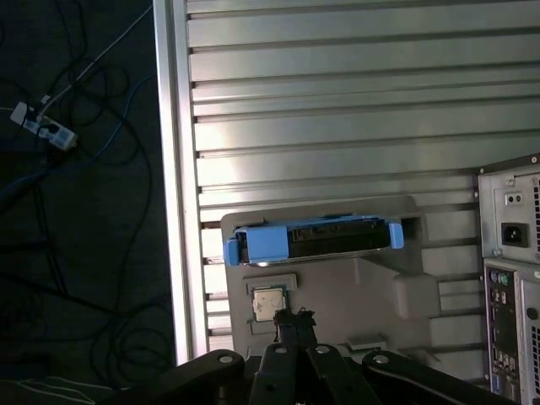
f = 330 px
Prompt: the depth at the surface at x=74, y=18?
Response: roughly 119.8 cm

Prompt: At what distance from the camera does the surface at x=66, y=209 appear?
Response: roughly 117.6 cm

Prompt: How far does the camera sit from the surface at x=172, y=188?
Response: roughly 37.1 cm

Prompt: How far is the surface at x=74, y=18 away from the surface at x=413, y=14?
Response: roughly 128.4 cm

